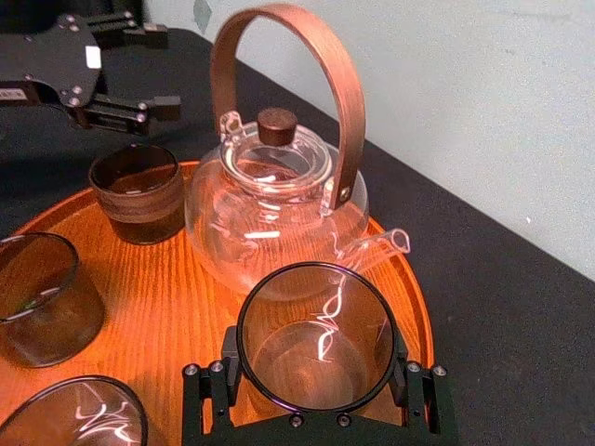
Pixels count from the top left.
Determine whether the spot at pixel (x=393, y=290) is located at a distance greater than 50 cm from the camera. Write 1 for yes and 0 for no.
0

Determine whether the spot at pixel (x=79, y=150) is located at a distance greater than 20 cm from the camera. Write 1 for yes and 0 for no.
1

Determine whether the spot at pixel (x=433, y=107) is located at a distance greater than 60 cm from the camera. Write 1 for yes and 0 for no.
0

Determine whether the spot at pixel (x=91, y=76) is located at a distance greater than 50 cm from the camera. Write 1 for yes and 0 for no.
0

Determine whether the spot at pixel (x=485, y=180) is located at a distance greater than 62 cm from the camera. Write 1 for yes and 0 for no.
0

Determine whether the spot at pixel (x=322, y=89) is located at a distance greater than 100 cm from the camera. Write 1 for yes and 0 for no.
0

